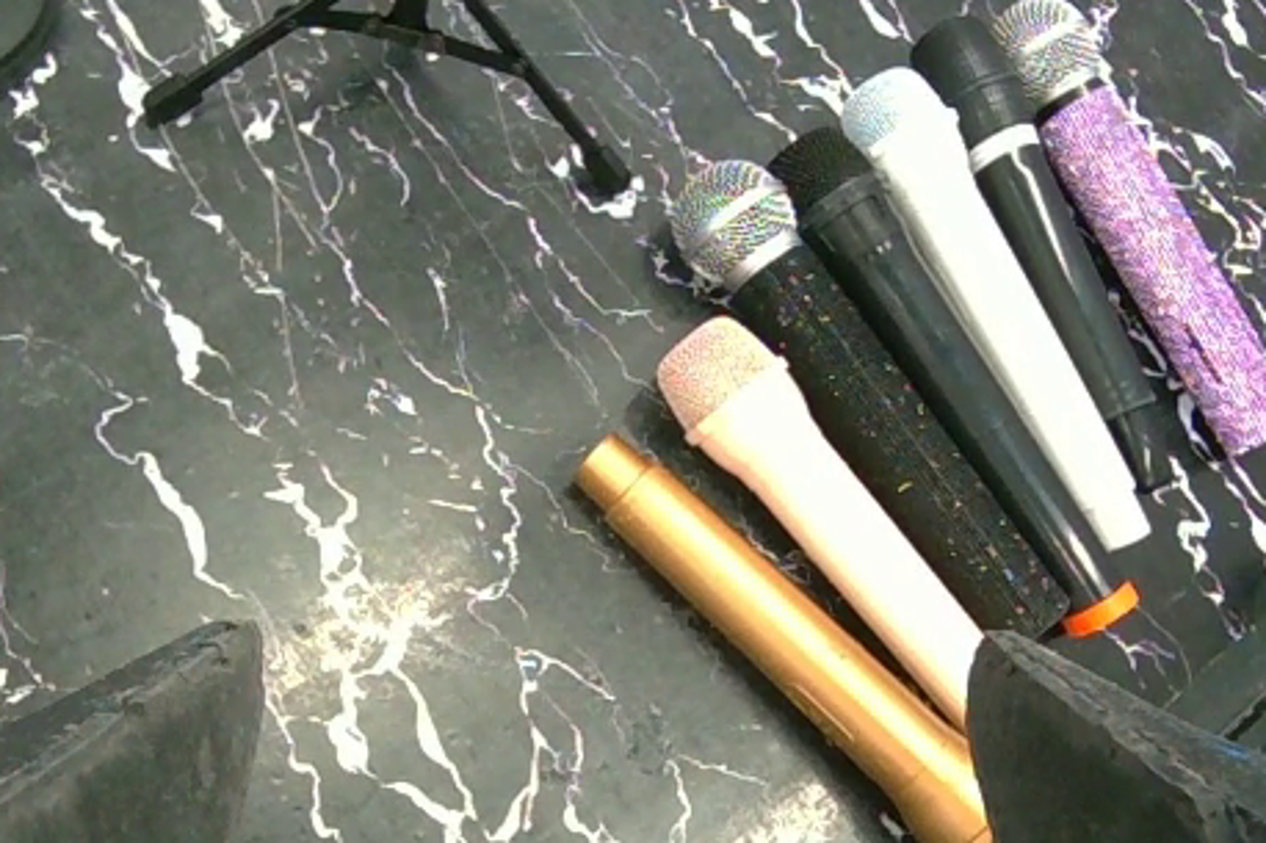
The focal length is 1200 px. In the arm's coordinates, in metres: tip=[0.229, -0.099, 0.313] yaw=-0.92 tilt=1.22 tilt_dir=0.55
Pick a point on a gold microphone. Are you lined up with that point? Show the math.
Gold microphone: pixel (866, 708)
Where the gripper would land if lowered straight down: (381, 821)
Offset right in the picture: about 0.171 m
Offset up in the picture: about 0.043 m
Picture right, in the arm's axes = (cos(yaw), sin(yaw)) = (cos(-0.92), sin(-0.92)) = (0.606, -0.796)
Picture up, in the arm's axes = (-sin(yaw), cos(yaw)) = (0.796, 0.606)
Move = offset right * picture right + offset up * picture up = 0.171 * (0.606, -0.796) + 0.043 * (0.796, 0.606) = (0.138, -0.110) m
New position = tip + move = (0.229, -0.099) + (0.138, -0.110) = (0.367, -0.209) m
Length of the move = sqrt(0.138^2 + (-0.110)^2) = 0.176 m
Lined up (within 0.02 m)? 0.176 >= 0.02, so no
